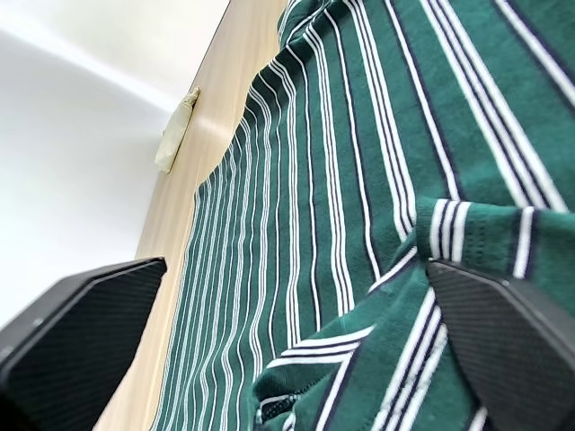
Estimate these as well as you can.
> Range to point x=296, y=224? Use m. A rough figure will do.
0.18
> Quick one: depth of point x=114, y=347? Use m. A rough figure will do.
0.07
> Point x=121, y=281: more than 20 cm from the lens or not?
no
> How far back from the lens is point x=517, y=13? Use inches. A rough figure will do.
4
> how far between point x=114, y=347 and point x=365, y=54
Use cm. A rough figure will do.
19
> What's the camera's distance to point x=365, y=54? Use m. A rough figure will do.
0.16
